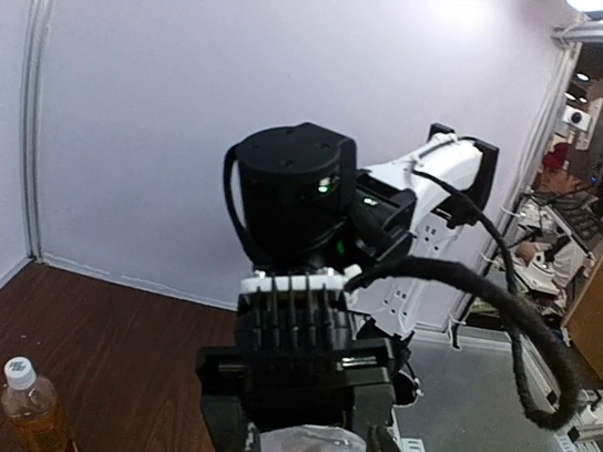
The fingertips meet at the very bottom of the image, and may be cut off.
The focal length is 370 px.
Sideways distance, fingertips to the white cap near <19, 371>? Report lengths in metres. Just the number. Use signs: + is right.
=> -0.279
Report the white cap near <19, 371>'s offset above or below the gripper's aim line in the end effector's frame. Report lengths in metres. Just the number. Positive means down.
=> 0.130
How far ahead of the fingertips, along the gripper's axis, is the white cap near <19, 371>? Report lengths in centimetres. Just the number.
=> 13.3
